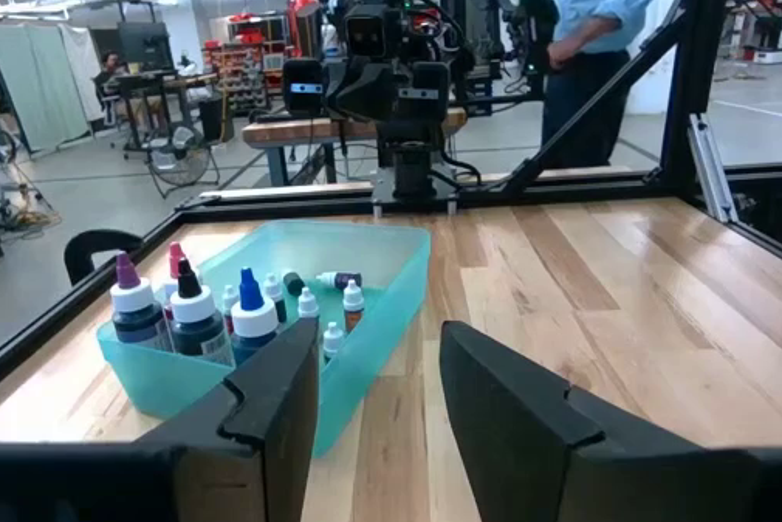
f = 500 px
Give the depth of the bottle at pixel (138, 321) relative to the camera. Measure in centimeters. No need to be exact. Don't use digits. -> Thirty-five centimetres.
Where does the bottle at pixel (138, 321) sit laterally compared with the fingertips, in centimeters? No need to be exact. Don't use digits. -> Fifteen centimetres left.
